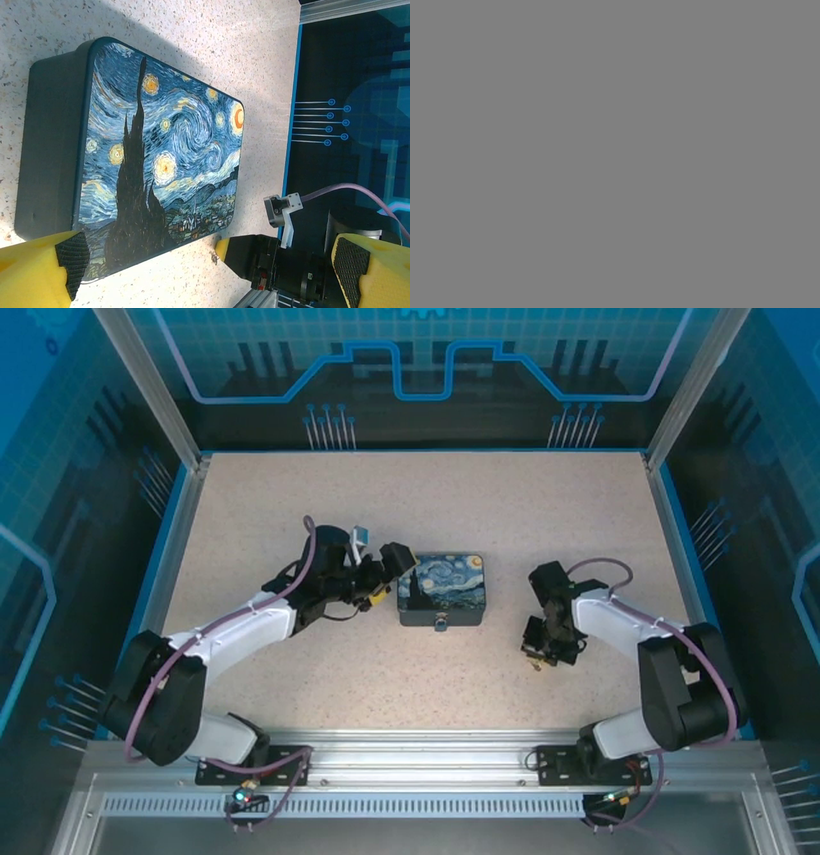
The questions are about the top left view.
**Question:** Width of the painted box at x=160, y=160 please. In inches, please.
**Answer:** around 5.0 in

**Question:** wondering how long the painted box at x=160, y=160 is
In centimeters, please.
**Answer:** around 18.1 cm

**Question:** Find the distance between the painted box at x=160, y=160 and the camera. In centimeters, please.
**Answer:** around 16.4 cm

